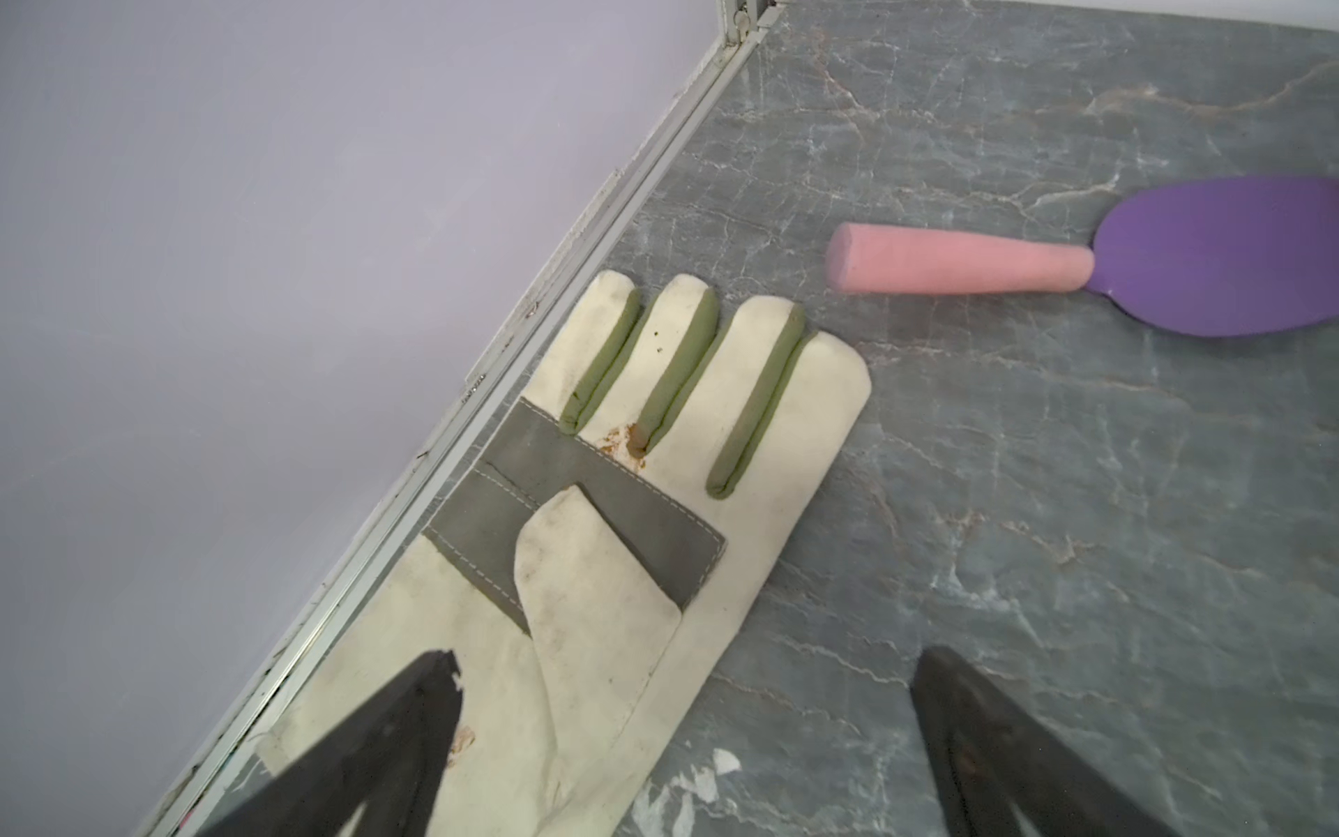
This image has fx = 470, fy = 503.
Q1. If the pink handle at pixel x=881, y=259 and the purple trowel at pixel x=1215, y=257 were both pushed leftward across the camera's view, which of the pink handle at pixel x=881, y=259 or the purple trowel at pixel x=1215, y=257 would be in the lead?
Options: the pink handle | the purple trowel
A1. the pink handle

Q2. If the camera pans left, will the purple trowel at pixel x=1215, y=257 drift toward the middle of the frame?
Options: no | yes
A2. no

